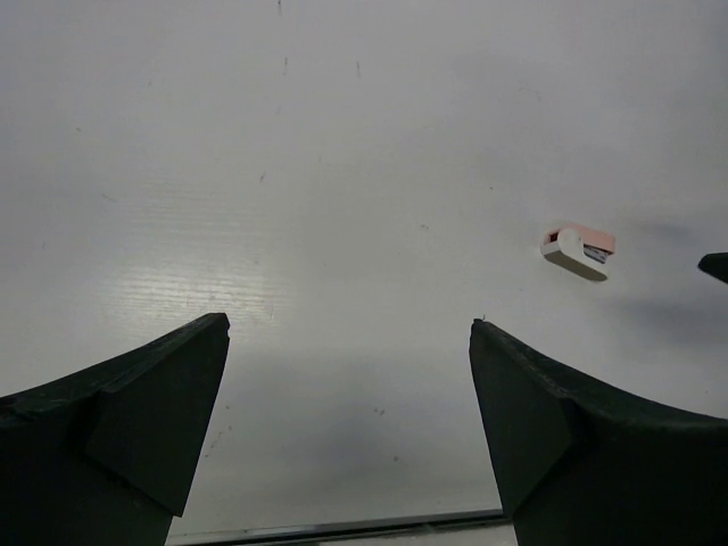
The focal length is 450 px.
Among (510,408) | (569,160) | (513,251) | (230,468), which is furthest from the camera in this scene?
(569,160)

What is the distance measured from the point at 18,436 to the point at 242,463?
299 millimetres

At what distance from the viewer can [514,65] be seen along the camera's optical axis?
0.433 m

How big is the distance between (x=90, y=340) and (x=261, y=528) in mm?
186

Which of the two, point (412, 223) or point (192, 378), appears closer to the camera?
point (192, 378)

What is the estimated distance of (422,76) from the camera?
408mm

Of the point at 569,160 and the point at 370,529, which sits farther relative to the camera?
the point at 569,160

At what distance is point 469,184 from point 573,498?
14.00 inches

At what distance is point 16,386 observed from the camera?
1.001 feet

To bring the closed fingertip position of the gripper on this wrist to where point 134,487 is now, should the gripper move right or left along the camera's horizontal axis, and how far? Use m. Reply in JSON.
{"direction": "left", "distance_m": 0.041}

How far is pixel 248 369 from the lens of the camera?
1.119 ft

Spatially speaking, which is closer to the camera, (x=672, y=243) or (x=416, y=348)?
(x=416, y=348)

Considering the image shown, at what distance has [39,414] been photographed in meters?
0.066

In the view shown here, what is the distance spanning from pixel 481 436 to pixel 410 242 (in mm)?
175

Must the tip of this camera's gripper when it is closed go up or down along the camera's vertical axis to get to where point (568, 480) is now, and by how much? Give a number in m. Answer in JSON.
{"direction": "down", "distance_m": 0.019}

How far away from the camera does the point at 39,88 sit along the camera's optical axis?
33.3 centimetres

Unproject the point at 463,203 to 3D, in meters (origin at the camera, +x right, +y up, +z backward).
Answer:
(0.089, 0.066, -0.400)

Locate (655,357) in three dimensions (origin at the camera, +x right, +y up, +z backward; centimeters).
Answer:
(28.1, -7.8, -42.5)

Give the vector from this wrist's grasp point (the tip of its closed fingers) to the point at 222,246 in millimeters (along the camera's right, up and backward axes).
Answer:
(-104, 41, -199)

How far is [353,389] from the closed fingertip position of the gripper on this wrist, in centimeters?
22.0

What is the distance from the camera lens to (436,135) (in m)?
0.403

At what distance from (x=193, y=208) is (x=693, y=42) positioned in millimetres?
558

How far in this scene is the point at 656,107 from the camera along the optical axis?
466 mm

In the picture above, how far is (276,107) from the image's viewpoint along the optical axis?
37.3cm

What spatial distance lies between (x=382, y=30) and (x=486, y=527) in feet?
1.448

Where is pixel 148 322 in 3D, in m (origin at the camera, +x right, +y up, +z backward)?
(-0.160, -0.034, -0.329)

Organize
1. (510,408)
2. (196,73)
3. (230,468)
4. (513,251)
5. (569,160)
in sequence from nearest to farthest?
(510,408)
(230,468)
(196,73)
(513,251)
(569,160)
